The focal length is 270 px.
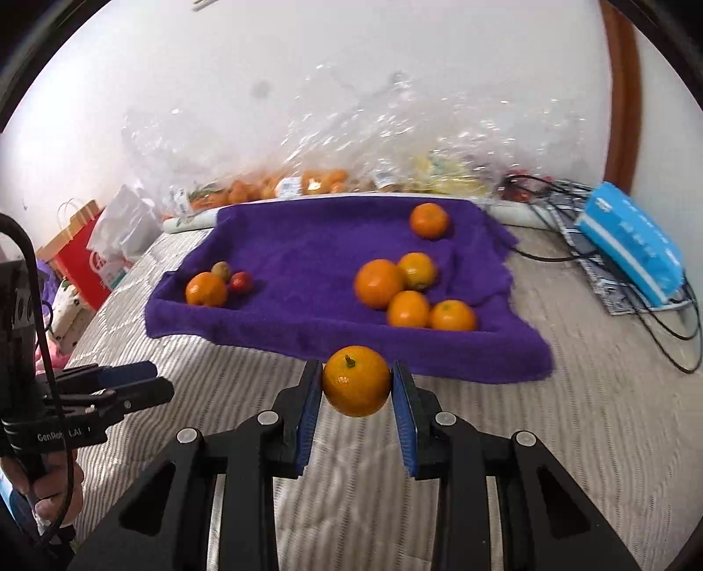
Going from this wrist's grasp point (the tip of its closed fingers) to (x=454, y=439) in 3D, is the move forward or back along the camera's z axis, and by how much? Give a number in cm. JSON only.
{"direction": "back", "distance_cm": 6.1}

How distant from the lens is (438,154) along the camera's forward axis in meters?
0.323

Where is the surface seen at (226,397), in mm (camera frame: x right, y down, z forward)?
(-105, 80, 189)

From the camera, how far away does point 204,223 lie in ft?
1.350

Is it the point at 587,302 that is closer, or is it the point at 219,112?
the point at 587,302

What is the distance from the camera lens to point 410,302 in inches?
7.69

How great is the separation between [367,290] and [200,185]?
0.435 meters

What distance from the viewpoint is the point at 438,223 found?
11.03 inches

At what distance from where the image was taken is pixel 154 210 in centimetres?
50.3

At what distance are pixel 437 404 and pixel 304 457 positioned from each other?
4.9 centimetres

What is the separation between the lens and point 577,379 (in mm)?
154

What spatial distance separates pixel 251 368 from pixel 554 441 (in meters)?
0.240

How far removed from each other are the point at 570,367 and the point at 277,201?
393mm

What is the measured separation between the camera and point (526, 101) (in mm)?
303

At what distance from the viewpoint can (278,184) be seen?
428 millimetres

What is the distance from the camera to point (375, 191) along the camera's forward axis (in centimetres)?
36.0

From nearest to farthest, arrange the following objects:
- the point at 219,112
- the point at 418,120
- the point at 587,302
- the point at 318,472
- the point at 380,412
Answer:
the point at 318,472 → the point at 380,412 → the point at 587,302 → the point at 418,120 → the point at 219,112

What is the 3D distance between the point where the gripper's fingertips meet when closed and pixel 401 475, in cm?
7.6

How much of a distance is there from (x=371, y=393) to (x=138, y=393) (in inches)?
5.79

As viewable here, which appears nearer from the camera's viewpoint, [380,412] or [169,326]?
[380,412]

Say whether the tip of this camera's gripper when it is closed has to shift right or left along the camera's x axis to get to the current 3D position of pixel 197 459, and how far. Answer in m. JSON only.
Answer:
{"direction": "left", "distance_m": 0.046}

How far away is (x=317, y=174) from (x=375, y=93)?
0.170 metres

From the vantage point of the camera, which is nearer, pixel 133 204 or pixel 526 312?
pixel 526 312

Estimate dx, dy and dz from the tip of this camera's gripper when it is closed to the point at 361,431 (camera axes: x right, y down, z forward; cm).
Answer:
(0.2, 5.1, 3.4)

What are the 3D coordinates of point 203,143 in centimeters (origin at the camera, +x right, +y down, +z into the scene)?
(-27.7, -28.0, 37.2)

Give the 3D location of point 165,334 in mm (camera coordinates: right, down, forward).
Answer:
(-212, 39, 244)

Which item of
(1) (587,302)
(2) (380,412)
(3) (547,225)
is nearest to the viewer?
(2) (380,412)
